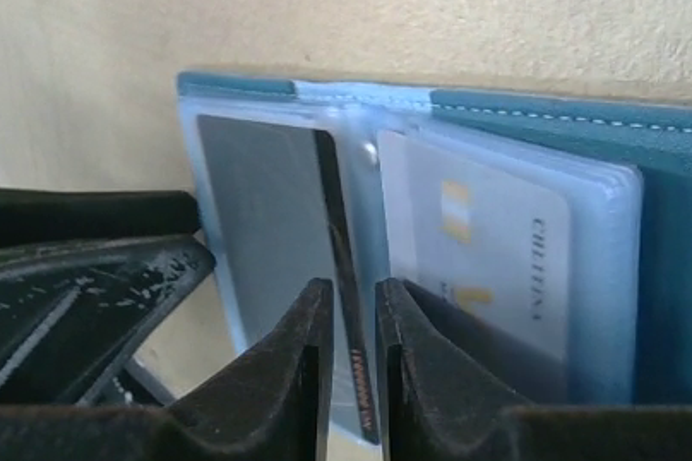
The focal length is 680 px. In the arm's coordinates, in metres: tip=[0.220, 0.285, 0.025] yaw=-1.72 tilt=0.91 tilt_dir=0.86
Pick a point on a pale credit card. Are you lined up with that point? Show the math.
Pale credit card: pixel (478, 233)
Spot straight below the gripper: (369, 285)
Offset right in the picture ≈ 0.032 m
Offset up in the picture ≈ 0.027 m
Picture right, in the arm's axes = (cos(yaw), sin(yaw)) = (cos(-1.72), sin(-1.72)) = (-0.149, -0.989)
Picture up, in the arm's axes = (-sin(yaw), cos(yaw)) = (0.989, -0.149)
Move = offset right × picture right + offset up × picture up = 0.032 × (-0.149, -0.989) + 0.027 × (0.989, -0.149) = (0.022, -0.036) m
Target = tip + move = (0.220, 0.285) + (0.022, -0.036) = (0.242, 0.249) m
Length of the move = √(0.022² + (-0.036)²) = 0.042 m
Lined up (within 0.02 m)? 0.042 ≥ 0.02, so no
